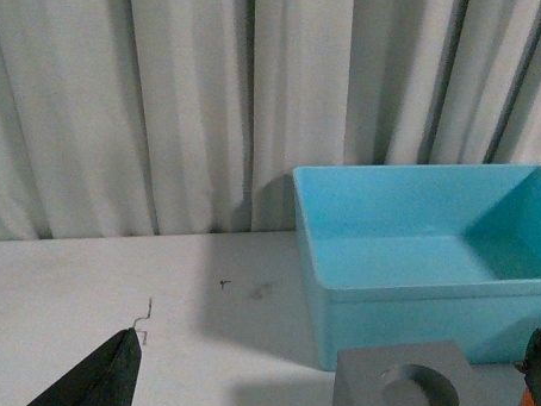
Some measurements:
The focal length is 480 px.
<question>Can you tell how far the spot at (261, 149) is from the camera? Give it in centimetres. No need to be exact. Reply in plain English.</question>
<answer>Measured from the camera, the spot at (261, 149) is 57 centimetres away.</answer>
<question>From where the camera is, is the spot at (140, 81) the more distant one compared to the spot at (462, 223)?</question>
<answer>No</answer>
<question>what is distance of the spot at (88, 118) to the camera
Give it in centimetres. No need to be exact. Reply in plain English.</question>
<answer>The distance between the lens and the spot at (88, 118) is 53 centimetres.</answer>
<question>Camera distance of the spot at (255, 127)? Give it in centimetres. No need to be exact. Reply in plain English.</question>
<answer>Looking through the camera, the spot at (255, 127) is about 55 centimetres away.</answer>
<question>what's the real distance the spot at (261, 149) to the spot at (88, 118)
Give it in centimetres. No need to be exact. Reply in plain English.</question>
<answer>The spot at (261, 149) and the spot at (88, 118) are 20 centimetres apart.</answer>
<question>What's the distance from my viewpoint to the spot at (393, 357)? Give it in centimetres. No need to be exact. Reply in plain English.</question>
<answer>The camera sees the spot at (393, 357) at a depth of 33 centimetres.</answer>
<question>Need depth of the spot at (443, 37) from the camera. Give it in centimetres. No need to be exact. Reply in plain English.</question>
<answer>The z-distance from the camera to the spot at (443, 37) is 53 centimetres.</answer>
